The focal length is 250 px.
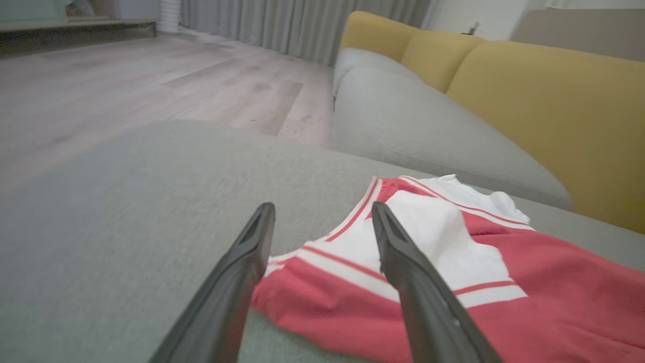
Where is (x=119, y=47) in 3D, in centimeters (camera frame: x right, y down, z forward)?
(-154.7, -110.5, 178.8)

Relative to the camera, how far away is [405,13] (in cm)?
301.8

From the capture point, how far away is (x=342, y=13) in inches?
119.43

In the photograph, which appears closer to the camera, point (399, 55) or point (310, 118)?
point (310, 118)

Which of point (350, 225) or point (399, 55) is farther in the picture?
point (399, 55)

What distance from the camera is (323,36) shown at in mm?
3188

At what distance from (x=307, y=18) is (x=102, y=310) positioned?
12.273 ft

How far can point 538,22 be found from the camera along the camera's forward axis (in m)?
1.272

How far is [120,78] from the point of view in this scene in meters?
1.337

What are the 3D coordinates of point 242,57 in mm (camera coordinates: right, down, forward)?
(-812, -1368, 2461)

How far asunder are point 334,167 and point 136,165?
0.695 feet

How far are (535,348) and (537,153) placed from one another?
882 mm

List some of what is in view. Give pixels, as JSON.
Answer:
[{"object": "garment", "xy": [454, 283]}]

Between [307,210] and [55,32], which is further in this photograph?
[55,32]

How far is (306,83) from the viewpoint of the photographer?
7.313ft

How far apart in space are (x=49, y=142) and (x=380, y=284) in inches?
45.91

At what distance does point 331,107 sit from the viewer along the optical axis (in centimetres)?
183.3

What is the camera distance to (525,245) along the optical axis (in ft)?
0.738
